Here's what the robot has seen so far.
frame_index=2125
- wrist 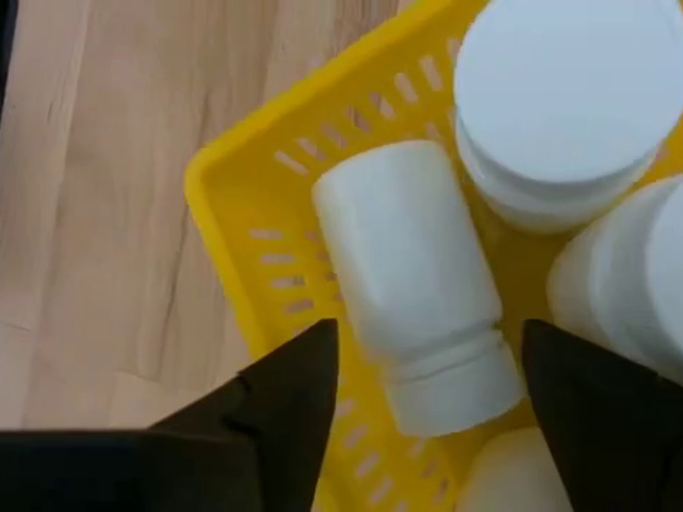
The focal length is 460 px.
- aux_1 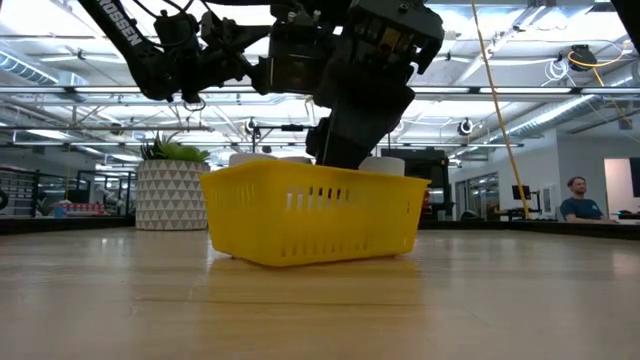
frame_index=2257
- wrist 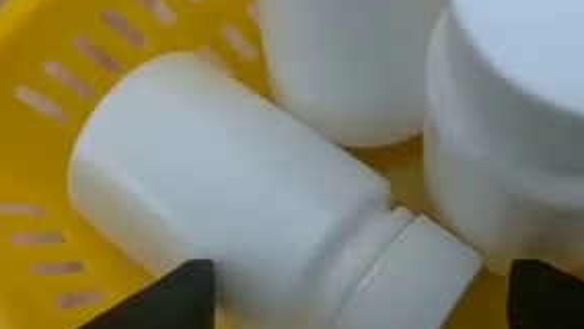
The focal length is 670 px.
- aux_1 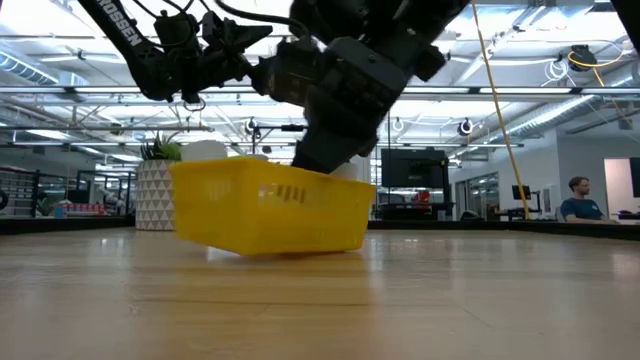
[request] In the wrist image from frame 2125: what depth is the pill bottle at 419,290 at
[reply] 10.4 cm
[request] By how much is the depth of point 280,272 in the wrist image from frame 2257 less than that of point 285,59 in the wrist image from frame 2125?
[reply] 5.4 cm
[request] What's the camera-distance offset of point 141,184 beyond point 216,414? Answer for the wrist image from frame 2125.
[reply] 12.1 cm
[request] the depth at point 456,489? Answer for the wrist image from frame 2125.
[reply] 13.2 cm
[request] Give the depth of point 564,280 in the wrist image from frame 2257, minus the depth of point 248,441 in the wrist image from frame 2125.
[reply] 3.7 cm
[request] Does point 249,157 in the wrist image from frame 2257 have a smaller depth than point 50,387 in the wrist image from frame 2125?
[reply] yes
